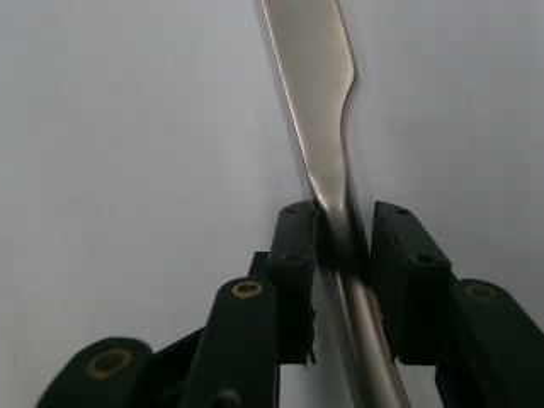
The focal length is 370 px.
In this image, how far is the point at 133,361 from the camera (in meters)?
0.056

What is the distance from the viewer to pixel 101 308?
0.114 m

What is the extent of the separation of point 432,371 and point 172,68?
0.361 feet

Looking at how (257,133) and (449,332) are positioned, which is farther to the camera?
(257,133)

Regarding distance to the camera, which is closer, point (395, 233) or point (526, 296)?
point (395, 233)

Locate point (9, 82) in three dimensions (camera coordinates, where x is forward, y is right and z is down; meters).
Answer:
(0.110, -0.073, -0.034)

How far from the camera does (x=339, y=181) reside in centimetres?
9.3

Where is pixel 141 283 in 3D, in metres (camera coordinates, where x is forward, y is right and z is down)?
(0.113, -0.038, 0.023)

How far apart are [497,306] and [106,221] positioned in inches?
3.99

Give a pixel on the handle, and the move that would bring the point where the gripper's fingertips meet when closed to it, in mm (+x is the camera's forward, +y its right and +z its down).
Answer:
(368,339), offset (-19, 5, 28)

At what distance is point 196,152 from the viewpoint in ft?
0.359

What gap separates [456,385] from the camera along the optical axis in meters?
0.062

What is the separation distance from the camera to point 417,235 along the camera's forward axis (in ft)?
0.249

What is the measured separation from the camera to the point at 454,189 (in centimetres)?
10.7

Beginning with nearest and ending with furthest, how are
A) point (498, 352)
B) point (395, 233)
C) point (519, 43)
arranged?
1. point (498, 352)
2. point (395, 233)
3. point (519, 43)

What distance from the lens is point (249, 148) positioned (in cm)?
10.9

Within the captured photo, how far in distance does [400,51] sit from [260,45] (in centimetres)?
4.1
